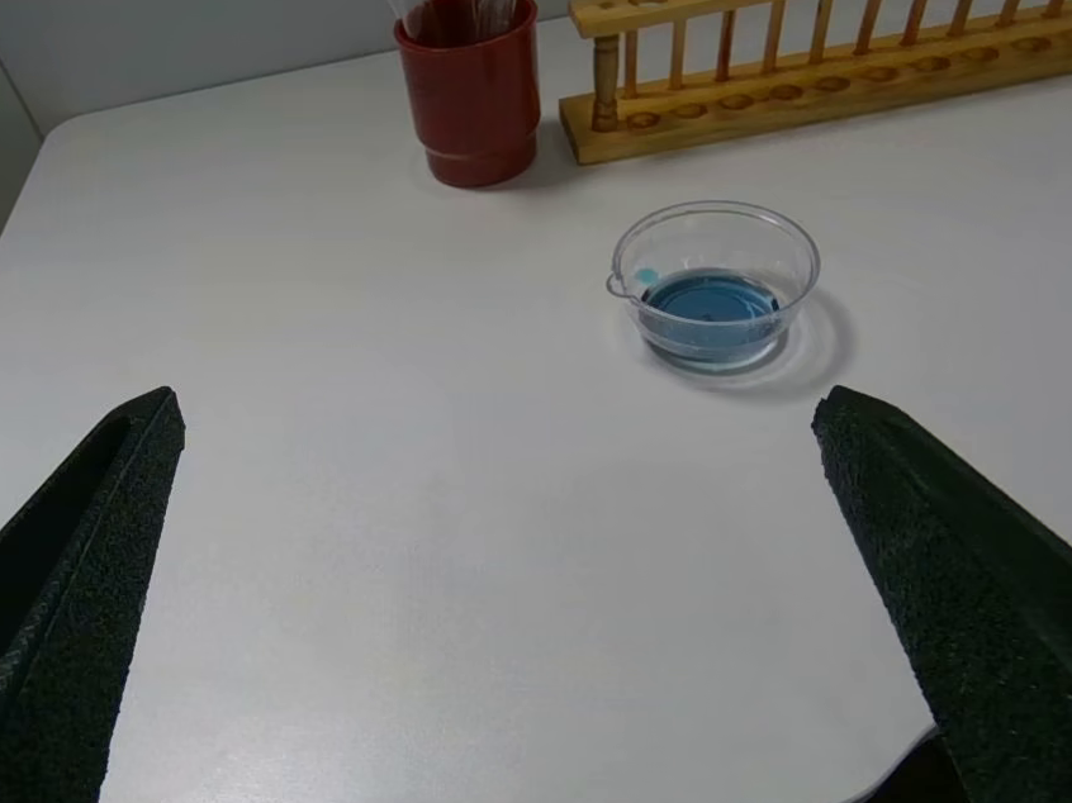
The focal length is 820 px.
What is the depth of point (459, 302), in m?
0.437
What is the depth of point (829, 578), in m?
0.298
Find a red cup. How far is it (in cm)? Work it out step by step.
Pixel: (470, 77)
Opposite edges: (408, 91), (536, 86)
Apparent size = √((536 − 408)² + (91 − 86)²) = 128 px
Physical size ≈ 7.4 cm
Depth = focal length × physical size ÷ apparent size = 820 × 7.4 ÷ 128 = 47.4 cm
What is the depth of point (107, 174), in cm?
60.3
